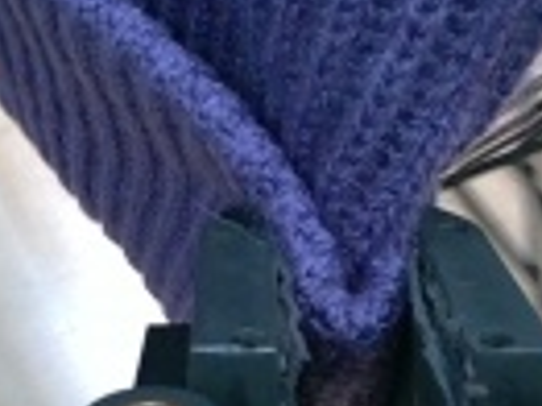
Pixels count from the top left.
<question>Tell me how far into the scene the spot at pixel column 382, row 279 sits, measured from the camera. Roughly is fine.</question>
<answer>Approximately 8 centimetres</answer>
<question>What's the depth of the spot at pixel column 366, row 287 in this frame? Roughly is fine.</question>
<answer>Approximately 8 centimetres</answer>
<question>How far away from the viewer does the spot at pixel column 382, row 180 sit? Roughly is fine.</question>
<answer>Approximately 8 centimetres</answer>
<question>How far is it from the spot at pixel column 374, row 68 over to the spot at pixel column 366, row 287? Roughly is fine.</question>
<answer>Approximately 2 centimetres</answer>
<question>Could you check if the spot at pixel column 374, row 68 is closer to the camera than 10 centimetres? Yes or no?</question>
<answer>Yes</answer>
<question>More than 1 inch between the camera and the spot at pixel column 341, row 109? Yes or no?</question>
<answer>Yes</answer>
